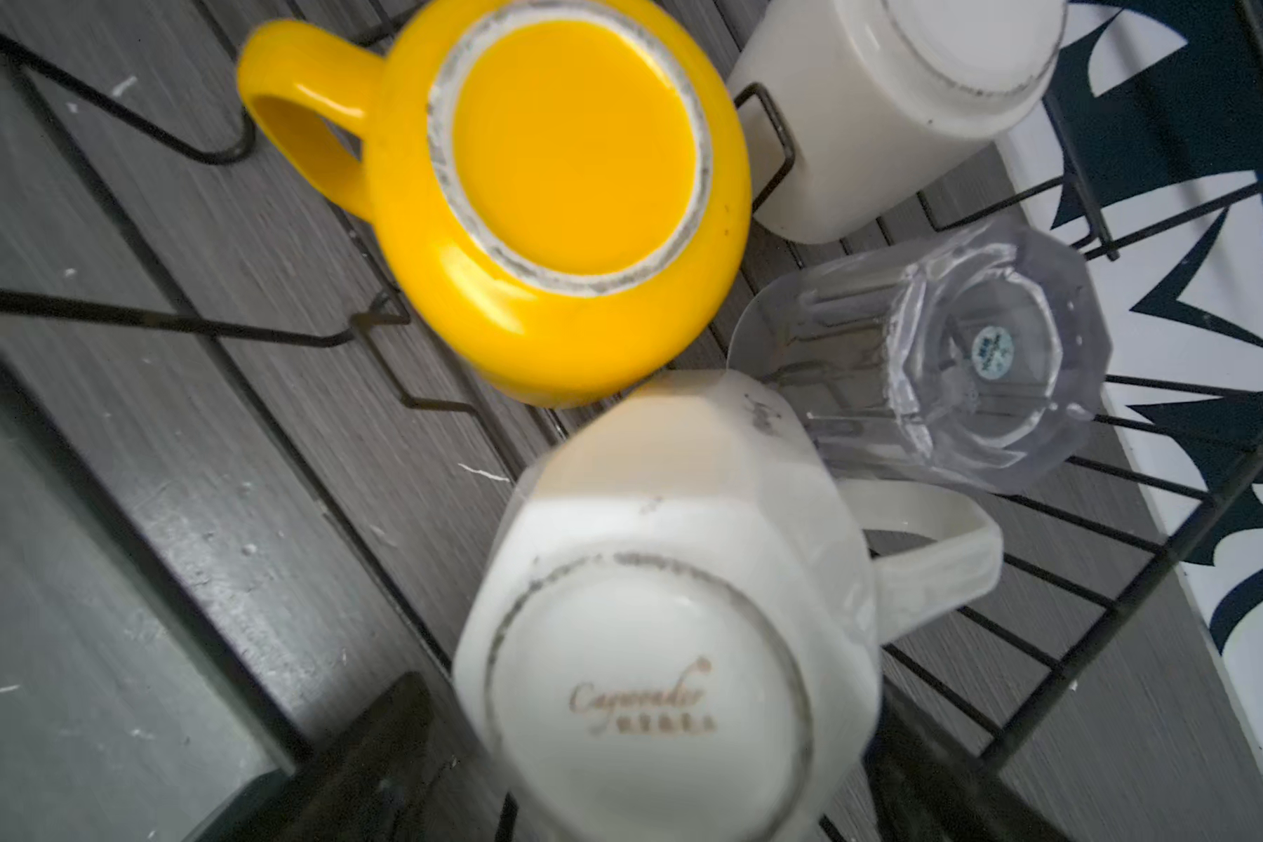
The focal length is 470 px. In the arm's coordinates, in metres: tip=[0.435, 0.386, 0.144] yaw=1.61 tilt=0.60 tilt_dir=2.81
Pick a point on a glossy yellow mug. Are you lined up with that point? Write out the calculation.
Glossy yellow mug: at (544, 182)
Going straight down, the gripper lands at: (651, 693)
Offset right in the image ≈ -0.024 m
Offset up in the image ≈ 0.088 m
Image right, in the arm's axes = (cos(yaw), sin(yaw)) = (cos(1.61), sin(1.61)) = (-0.039, 0.999)
Image up, in the arm's axes = (-sin(yaw), cos(yaw)) = (-0.999, -0.039)
Move = offset right × image right + offset up × image up = -0.024 × (-0.039, 0.999) + 0.088 × (-0.999, -0.039) = (-0.087, -0.027) m
New position = tip + move = (0.435, 0.386) + (-0.087, -0.027) = (0.348, 0.359) m
Distance to move = √((-0.087)² + (-0.027)²) = 0.091 m
Lined up (within 0.02 m)? 0.091 ≥ 0.02, so no
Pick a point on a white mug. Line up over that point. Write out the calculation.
White mug: at (690, 606)
Going straight down, the gripper lands at: (651, 693)
Offset right in the image ≈ -0.004 m
Offset up in the image ≈ 0.025 m
Image right, in the arm's axes = (cos(yaw), sin(yaw)) = (cos(1.61), sin(1.61)) = (-0.039, 0.999)
Image up, in the arm's axes = (-sin(yaw), cos(yaw)) = (-0.999, -0.039)
Move = offset right × image right + offset up × image up = -0.004 × (-0.039, 0.999) + 0.025 × (-0.999, -0.039) = (-0.025, -0.005) m
New position = tip + move = (0.435, 0.386) + (-0.025, -0.005) = (0.410, 0.381) m
Distance to move = √((-0.025)² + (-0.005)²) = 0.025 m
Lined up already (within 0.02 m)? 0.025 ≥ 0.02, so no
